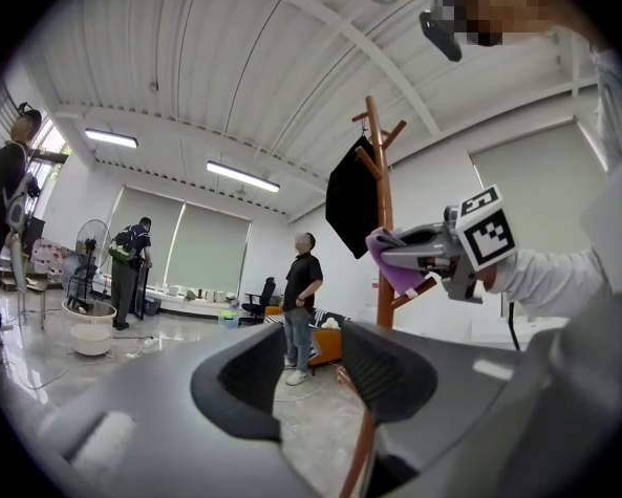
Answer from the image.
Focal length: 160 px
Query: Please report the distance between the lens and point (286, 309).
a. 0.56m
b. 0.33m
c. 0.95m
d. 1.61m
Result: d
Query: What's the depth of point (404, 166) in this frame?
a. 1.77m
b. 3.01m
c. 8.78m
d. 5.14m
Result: a
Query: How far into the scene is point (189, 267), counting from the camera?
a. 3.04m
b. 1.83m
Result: a
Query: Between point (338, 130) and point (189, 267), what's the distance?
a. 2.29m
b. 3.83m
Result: b
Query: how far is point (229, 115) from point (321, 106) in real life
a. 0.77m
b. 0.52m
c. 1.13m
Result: c
